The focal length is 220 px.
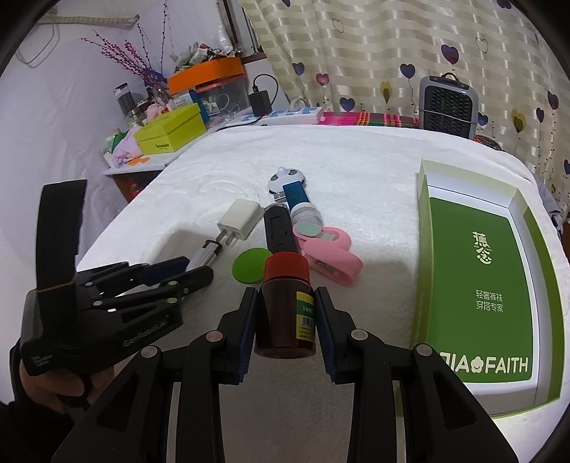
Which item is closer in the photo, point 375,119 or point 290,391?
point 290,391

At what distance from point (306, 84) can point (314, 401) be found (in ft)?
2.53

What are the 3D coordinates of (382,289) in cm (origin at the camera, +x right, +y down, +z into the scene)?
(7.6, 3.9, 15.4)

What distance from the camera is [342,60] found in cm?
46.3

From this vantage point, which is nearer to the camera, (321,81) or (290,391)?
(290,391)

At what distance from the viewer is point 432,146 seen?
0.28m

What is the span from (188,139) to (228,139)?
24.3 cm

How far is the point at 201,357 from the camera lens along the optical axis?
0.06 m

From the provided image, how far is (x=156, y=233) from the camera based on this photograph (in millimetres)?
265

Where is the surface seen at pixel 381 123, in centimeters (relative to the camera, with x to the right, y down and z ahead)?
(22.1, -26.2, 41.2)

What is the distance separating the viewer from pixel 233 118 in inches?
27.54

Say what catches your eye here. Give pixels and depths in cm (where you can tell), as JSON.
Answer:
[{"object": "brown bottle", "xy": [285, 313], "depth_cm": 9.6}, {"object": "open green box", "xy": [484, 270]}]

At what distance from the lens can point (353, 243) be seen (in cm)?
19.1

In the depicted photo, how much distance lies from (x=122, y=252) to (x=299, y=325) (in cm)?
29.4

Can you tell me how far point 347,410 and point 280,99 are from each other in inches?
33.15

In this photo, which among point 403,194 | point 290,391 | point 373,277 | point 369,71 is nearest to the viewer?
point 290,391

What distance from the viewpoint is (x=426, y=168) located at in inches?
7.89

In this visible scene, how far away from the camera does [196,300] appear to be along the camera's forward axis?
0.18m
